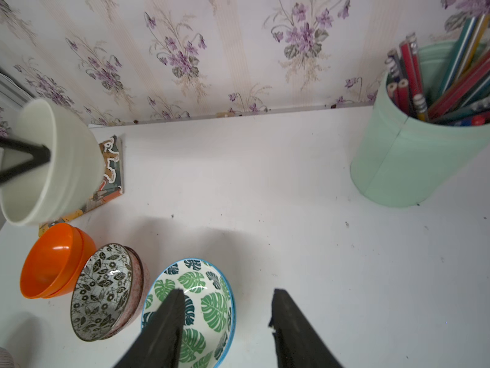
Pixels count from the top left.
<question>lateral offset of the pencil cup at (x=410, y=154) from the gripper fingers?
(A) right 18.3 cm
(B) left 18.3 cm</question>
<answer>A</answer>
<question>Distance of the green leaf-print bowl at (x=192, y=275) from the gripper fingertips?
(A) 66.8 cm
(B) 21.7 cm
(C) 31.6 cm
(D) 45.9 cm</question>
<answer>B</answer>
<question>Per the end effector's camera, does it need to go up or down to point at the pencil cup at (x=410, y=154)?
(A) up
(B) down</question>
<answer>A</answer>
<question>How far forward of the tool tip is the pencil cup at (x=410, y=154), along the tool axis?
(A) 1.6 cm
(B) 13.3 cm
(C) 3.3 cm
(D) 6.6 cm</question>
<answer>B</answer>
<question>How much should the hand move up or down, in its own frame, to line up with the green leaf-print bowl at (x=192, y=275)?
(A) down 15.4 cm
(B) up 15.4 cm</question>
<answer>A</answer>
